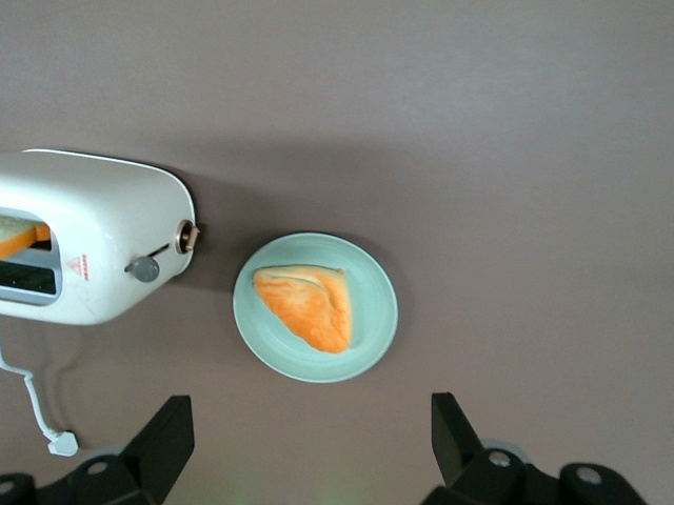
> Based on this photo, what's the distance between pixel (x=492, y=235) and the red triangle at (x=77, y=267)?
41.8 cm
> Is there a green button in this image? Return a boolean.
False
> From the camera's viewpoint, is pixel (x=410, y=173) closer in than pixel (x=308, y=427)? Return a boolean.
True
